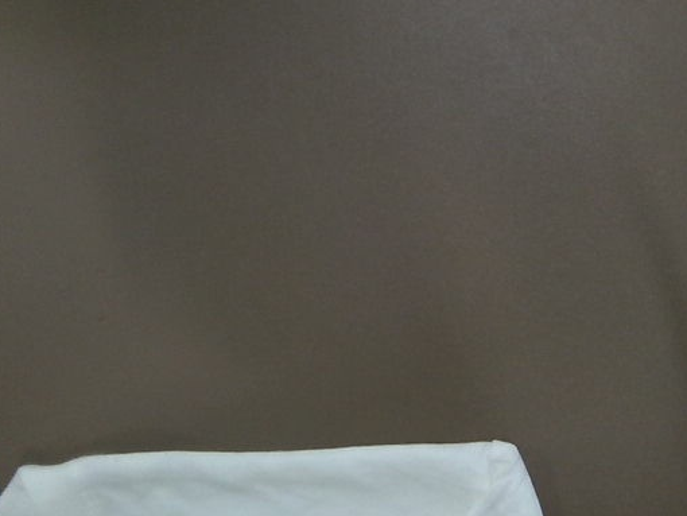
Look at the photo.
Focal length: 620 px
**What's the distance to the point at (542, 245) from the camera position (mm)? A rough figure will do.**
239 mm.

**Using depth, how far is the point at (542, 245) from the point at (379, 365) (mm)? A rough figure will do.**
80 mm.

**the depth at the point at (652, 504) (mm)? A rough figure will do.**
225 mm.

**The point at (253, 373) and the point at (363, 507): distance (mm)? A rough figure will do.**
70 mm.

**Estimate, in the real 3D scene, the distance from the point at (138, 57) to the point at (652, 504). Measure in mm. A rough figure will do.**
280 mm.

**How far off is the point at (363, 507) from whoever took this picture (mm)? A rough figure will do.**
249 mm.

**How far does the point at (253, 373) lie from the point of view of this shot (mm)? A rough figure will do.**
262 mm.

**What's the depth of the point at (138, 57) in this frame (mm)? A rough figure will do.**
283 mm.

